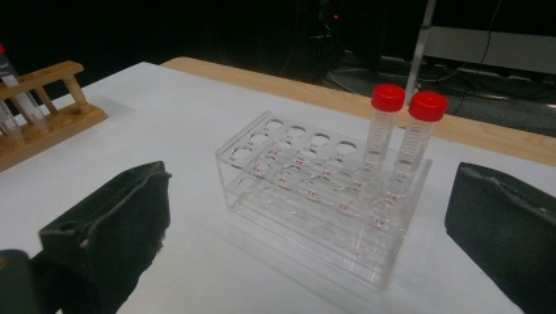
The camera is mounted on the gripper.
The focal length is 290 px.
### Because of the red cap near (429, 102), which side of the frame is the risky lane, left or right?
A: right
B: left
A

### If a hand at the photo's centre reaches for the wooden rack near (70, 121), does it go right or left?
A: left
B: right
A

